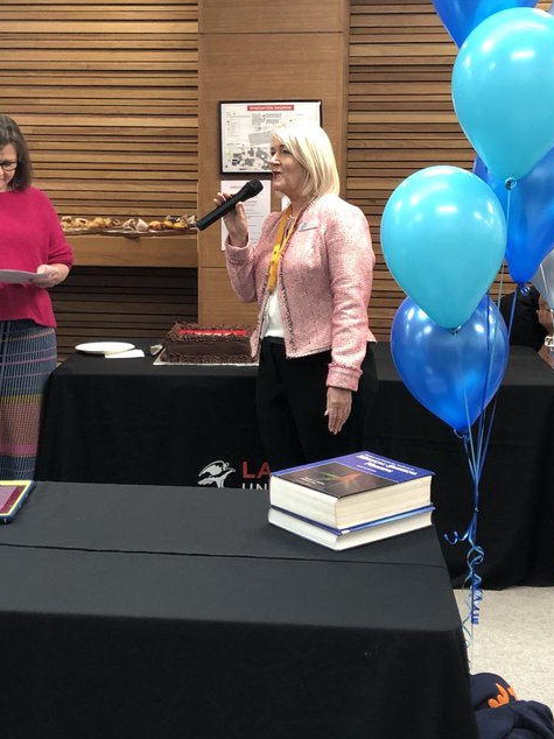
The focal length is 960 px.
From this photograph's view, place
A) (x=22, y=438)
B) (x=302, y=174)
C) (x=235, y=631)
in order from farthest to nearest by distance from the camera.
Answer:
(x=22, y=438), (x=302, y=174), (x=235, y=631)

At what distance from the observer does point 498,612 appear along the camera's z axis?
355 centimetres

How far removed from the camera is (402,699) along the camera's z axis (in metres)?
1.63

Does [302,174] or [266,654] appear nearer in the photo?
[266,654]

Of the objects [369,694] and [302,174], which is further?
[302,174]

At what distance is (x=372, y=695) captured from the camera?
5.36 ft

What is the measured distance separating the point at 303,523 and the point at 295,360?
1135mm

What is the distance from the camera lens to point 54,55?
5543 millimetres

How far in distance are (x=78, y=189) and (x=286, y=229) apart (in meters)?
3.03

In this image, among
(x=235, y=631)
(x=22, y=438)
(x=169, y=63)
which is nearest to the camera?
(x=235, y=631)

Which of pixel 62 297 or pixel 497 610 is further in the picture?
pixel 62 297

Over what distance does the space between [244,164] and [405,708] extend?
10.9 feet

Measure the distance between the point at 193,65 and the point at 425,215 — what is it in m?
3.74

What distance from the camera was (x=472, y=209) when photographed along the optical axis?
217 cm

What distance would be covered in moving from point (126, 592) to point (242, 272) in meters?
1.69

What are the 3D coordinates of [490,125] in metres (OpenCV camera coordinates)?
(0.49, -0.56, 2.19)

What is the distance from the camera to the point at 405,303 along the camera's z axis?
2672 millimetres

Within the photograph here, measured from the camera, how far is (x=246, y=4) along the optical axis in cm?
439

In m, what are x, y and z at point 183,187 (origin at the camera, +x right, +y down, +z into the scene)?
(-0.56, -1.09, 5.66)

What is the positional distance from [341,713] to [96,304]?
4.48 metres

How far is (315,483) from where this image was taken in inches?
76.8

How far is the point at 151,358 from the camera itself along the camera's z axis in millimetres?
3907

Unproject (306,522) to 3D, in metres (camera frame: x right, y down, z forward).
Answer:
(0.06, 0.30, 1.96)
